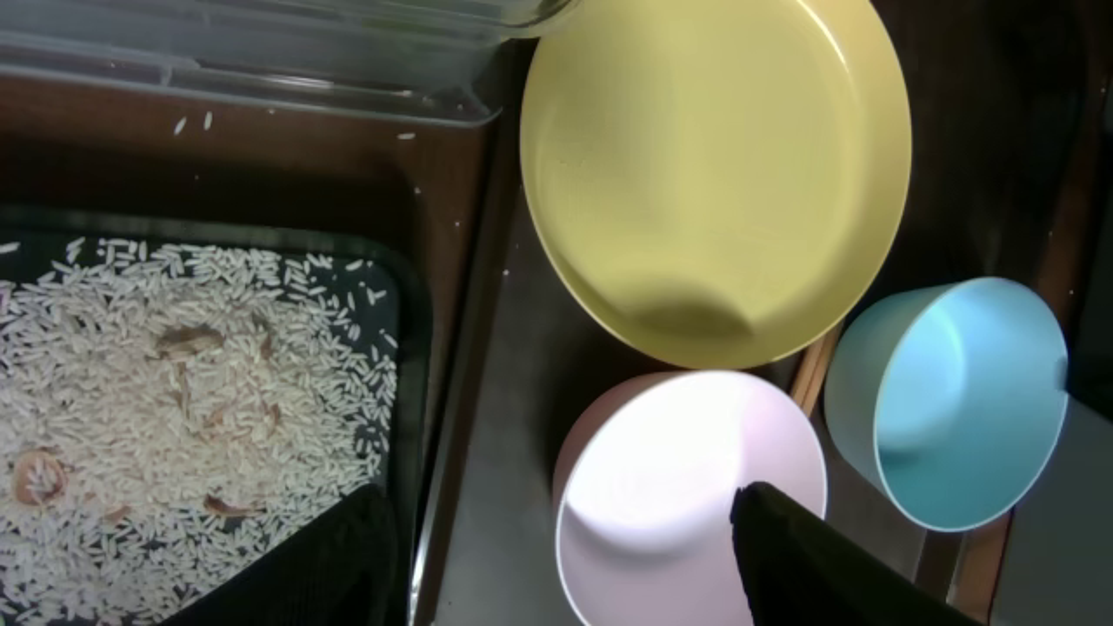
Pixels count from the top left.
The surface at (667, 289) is 0.0 centimetres above the table.
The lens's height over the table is 23.3 centimetres.
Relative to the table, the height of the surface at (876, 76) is 1.8 centimetres.
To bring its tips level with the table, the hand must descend 14.5 centimetres.
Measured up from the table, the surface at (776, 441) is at 2.9 centimetres.
